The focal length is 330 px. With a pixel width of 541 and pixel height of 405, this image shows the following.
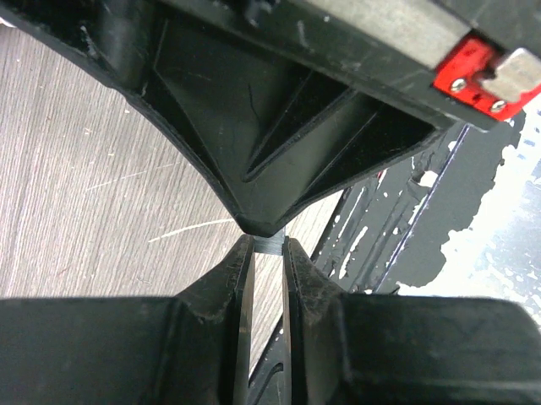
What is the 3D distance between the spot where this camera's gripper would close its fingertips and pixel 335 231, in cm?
13.2

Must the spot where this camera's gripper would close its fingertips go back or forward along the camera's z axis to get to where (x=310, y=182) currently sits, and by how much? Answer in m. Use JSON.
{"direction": "back", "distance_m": 0.048}

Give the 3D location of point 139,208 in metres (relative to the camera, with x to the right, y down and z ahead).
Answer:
(-0.102, 0.004, 0.259)

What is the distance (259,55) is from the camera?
0.227 ft

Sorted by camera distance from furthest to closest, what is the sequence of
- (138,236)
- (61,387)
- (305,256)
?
(138,236) > (305,256) > (61,387)

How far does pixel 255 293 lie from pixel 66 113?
7.92 inches

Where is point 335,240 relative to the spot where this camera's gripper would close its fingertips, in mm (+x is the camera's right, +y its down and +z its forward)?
(55, 13, 122)

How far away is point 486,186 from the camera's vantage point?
260 mm

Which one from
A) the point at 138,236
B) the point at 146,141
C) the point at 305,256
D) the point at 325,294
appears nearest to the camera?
the point at 325,294

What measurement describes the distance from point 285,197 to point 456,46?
6.7 cm

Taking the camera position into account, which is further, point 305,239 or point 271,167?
point 305,239

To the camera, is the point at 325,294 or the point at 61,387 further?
the point at 325,294

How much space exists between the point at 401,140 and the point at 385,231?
0.679ft

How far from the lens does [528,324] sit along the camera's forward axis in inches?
1.33

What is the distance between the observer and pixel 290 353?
0.08 metres

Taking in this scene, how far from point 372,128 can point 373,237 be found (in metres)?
0.20

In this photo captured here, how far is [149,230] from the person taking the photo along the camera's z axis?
0.868 feet

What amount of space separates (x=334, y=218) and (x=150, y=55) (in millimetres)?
220

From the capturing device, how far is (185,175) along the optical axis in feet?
0.83

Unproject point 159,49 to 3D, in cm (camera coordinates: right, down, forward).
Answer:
(-2.2, -3.1, 6.7)

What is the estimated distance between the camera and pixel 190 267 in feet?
0.90

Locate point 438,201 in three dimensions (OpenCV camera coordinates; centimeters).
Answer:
(13.4, -0.2, 26.3)

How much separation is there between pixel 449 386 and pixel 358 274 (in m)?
0.26

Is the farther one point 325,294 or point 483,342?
point 325,294

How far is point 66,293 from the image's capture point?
27.8 cm

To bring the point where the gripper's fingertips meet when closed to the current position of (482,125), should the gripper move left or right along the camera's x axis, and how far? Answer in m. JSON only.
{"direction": "right", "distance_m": 0.040}

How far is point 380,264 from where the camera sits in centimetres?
27.8
